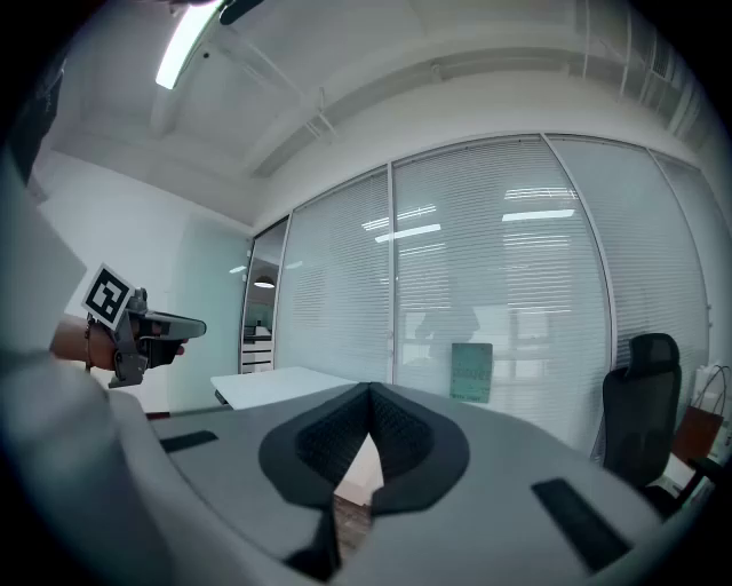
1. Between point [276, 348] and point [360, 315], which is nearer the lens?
Point [360, 315]
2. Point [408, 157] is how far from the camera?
1.042 meters
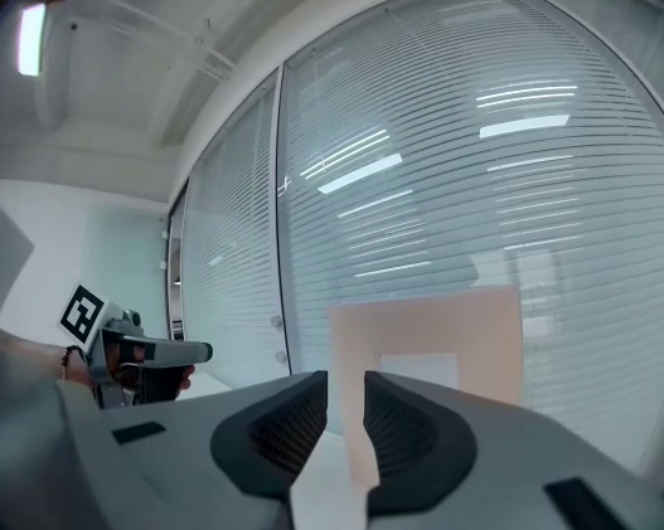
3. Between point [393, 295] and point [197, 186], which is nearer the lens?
Point [393, 295]
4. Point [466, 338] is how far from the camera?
0.163 meters
